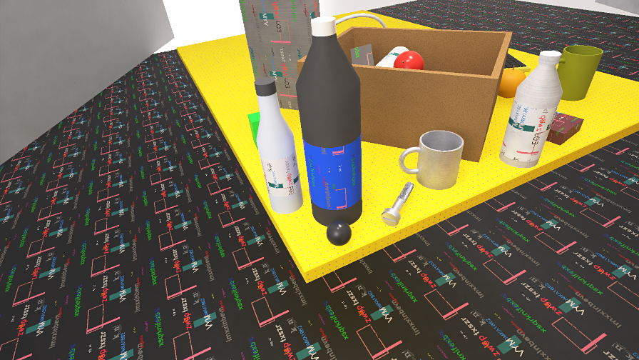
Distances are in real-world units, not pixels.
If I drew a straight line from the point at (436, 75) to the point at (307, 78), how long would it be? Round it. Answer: I'd say 30 cm.
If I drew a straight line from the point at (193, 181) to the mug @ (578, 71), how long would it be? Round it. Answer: I'd say 183 cm.
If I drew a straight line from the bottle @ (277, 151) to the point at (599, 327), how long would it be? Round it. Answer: I'd say 127 cm.
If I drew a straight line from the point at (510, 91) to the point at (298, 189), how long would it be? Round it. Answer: I'd say 62 cm.
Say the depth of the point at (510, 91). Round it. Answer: Estimated at 86 cm.
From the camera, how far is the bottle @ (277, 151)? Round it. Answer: Roughly 53 cm from the viewpoint.
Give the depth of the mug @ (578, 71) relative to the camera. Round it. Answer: That's 81 cm.
